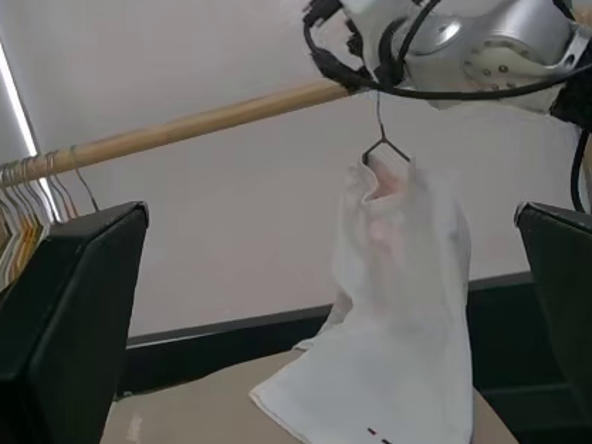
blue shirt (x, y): Not in frame
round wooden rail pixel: (195, 129)
